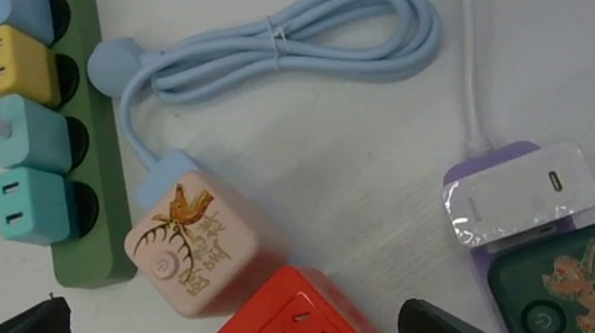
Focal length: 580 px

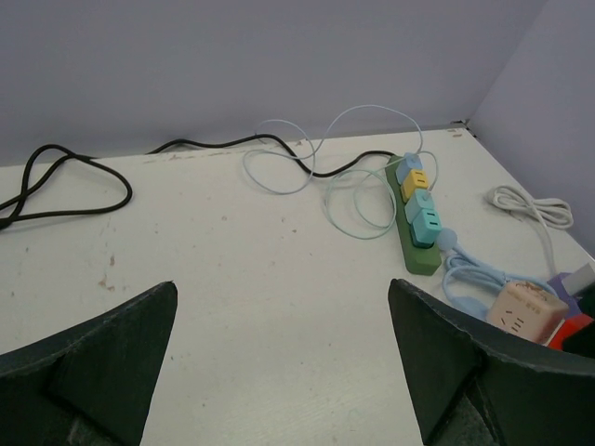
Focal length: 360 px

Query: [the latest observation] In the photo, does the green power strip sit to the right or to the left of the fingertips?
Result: right
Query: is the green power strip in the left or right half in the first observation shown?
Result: left
